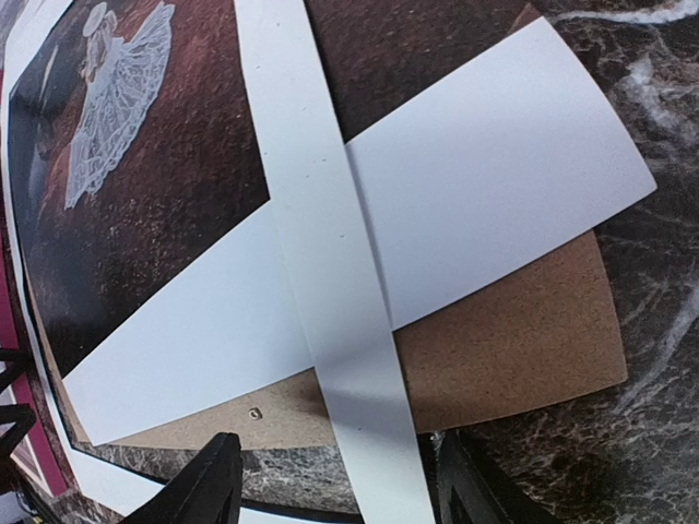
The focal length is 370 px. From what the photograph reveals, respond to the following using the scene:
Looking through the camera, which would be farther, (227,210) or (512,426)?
(227,210)

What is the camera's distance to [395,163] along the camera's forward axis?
9.0 centimetres

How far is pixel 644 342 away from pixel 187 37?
0.179 m

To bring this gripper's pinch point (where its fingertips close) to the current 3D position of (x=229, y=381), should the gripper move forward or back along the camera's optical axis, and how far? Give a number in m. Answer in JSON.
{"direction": "forward", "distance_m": 0.027}

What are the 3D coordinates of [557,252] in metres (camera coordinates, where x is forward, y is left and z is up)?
(0.075, -0.049, 0.002)

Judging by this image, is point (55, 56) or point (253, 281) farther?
point (55, 56)

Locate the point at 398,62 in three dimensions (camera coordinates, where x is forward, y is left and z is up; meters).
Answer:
(0.087, -0.015, 0.051)

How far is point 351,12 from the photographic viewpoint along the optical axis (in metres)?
0.091

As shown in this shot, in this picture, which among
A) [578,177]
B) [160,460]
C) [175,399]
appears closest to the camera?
[578,177]

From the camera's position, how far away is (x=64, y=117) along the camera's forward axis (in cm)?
16.6

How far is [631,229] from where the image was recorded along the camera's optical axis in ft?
0.234

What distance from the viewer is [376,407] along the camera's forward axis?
98 millimetres

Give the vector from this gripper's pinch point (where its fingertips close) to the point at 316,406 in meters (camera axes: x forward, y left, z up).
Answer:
(0.013, 0.007, 0.009)

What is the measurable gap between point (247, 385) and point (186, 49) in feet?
0.412

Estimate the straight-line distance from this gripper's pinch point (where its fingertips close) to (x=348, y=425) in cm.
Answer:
1.0

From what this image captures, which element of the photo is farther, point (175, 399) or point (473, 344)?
point (175, 399)

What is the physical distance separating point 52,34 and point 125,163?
172 mm

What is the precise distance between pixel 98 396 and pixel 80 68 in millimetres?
186

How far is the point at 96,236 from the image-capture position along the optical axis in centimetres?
15.3

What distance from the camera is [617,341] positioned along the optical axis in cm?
7.0

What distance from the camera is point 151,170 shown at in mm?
131

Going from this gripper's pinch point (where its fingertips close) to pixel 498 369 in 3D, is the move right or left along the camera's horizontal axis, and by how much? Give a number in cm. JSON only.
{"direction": "right", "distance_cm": 3.8}

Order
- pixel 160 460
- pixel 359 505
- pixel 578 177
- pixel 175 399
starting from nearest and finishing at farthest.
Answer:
pixel 578 177, pixel 359 505, pixel 175 399, pixel 160 460

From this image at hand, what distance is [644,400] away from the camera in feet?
0.232

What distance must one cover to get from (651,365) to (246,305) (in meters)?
0.118

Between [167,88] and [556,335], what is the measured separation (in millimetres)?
153

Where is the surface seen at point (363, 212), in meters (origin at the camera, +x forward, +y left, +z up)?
(0.095, -0.006, 0.013)
